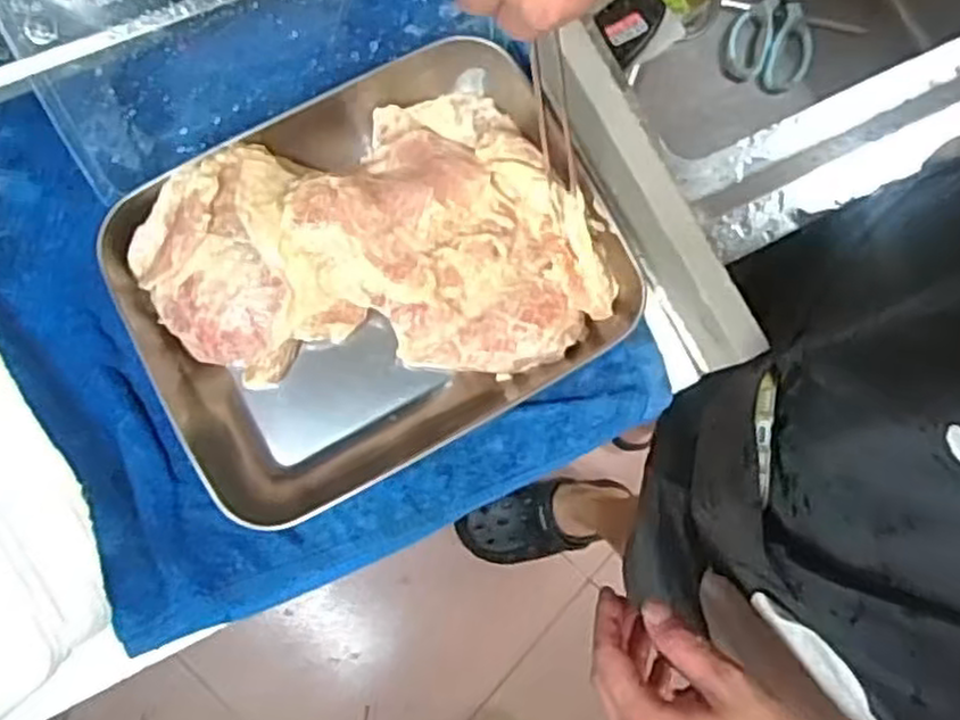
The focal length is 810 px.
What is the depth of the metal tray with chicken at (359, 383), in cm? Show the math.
Endpoints: (186, 449), (610, 224)
Actual span ~ 26.5 cm
Apparent span = sqrt((610 - 186)**2 + (449 - 224)**2) = 480 px
Depth = focal length * actual span / apparent span = 810 * 26.5 / 480 = 44.7 cm
